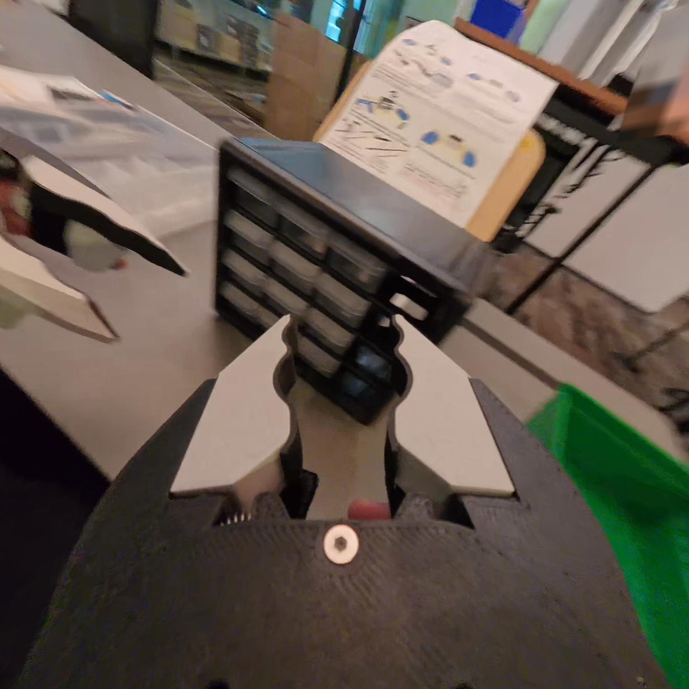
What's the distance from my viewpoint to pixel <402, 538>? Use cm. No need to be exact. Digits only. 5
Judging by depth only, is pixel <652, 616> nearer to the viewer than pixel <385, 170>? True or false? true
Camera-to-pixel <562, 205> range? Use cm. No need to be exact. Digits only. 360
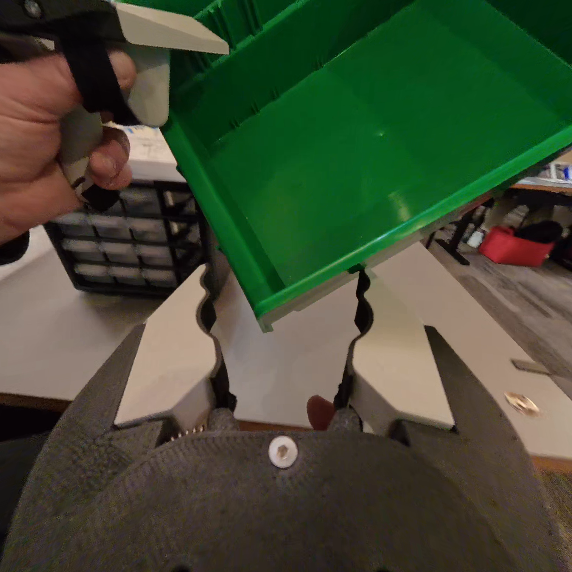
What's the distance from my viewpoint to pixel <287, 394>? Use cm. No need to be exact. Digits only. 31
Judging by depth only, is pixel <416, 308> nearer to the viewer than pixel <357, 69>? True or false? false
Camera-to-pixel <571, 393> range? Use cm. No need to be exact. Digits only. 112
